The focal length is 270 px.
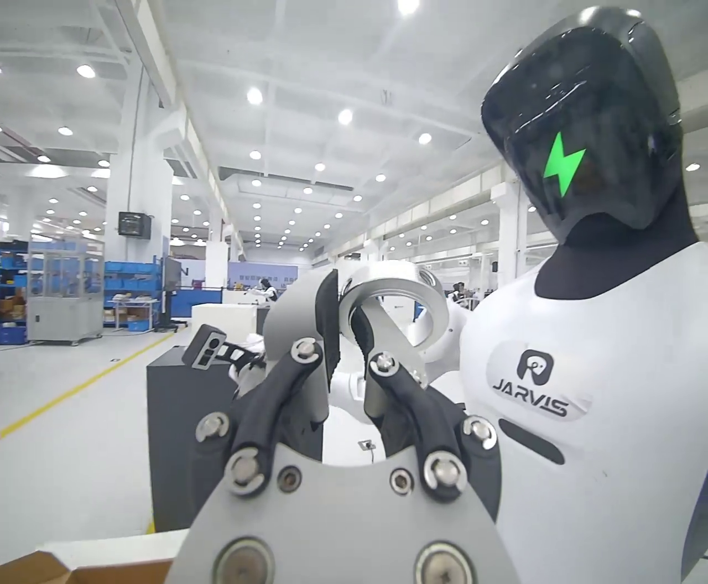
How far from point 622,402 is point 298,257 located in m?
8.140

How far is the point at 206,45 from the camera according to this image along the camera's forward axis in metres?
3.919

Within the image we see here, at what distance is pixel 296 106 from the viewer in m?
5.097

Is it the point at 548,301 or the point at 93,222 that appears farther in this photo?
the point at 93,222

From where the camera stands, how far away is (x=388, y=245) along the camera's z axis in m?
8.432

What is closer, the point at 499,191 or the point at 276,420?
the point at 276,420

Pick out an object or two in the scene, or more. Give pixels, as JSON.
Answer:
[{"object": "metal ring", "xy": [411, 280]}]

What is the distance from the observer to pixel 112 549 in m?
0.474

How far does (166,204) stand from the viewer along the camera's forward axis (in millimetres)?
5489

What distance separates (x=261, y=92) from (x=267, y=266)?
4.055 meters

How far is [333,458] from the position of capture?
1.912 m

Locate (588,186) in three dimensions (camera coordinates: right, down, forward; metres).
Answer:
(0.240, -0.108, 0.246)

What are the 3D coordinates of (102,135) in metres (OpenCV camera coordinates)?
(-5.151, -3.391, 5.205)

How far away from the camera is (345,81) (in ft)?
14.594

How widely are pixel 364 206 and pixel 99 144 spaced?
260.12 inches

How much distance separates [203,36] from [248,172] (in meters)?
3.708

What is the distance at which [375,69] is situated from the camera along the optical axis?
4165mm

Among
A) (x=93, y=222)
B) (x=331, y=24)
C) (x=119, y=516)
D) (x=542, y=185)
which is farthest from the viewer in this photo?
(x=93, y=222)
